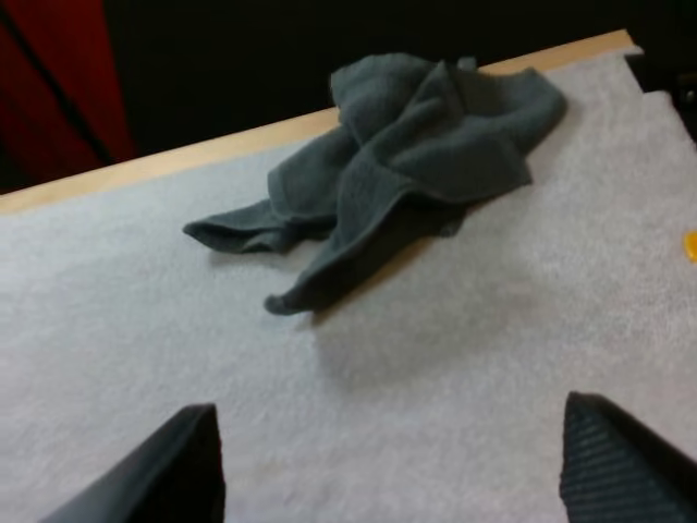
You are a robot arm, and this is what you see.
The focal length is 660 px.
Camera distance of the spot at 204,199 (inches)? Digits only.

24.6

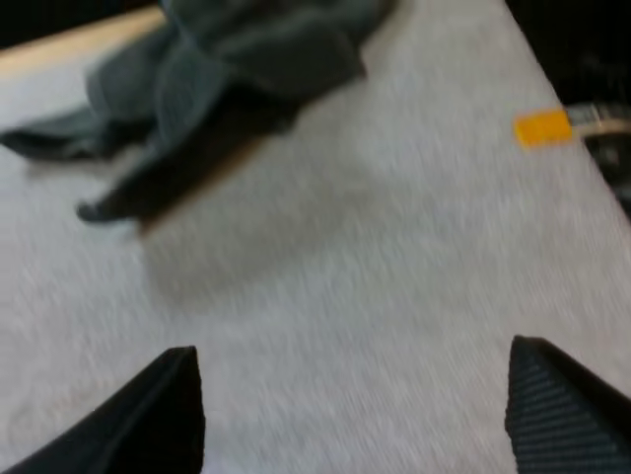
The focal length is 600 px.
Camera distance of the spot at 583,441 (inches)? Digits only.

3.3

